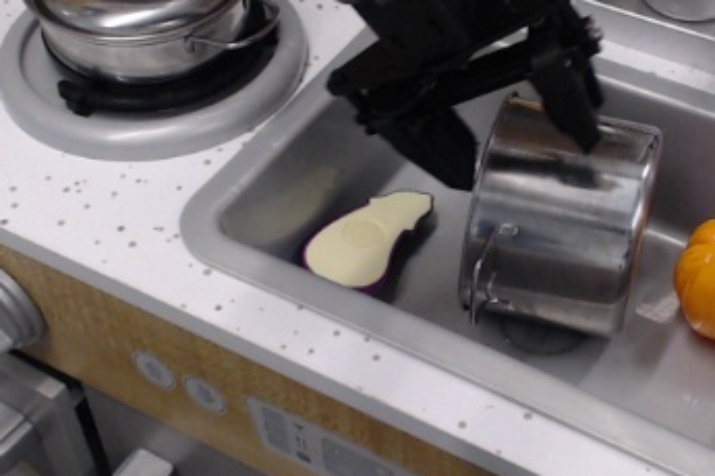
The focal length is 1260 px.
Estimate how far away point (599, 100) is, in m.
0.475
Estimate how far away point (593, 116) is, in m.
0.453
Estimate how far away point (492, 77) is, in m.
0.453
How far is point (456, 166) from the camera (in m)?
0.487
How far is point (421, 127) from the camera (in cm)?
47.1
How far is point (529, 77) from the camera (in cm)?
43.7
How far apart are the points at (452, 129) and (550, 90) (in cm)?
6.3
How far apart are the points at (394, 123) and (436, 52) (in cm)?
3.8
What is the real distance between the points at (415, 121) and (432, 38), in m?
0.043
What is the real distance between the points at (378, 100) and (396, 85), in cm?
1.0
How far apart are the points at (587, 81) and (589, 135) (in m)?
0.023
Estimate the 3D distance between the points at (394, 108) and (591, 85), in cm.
7.4
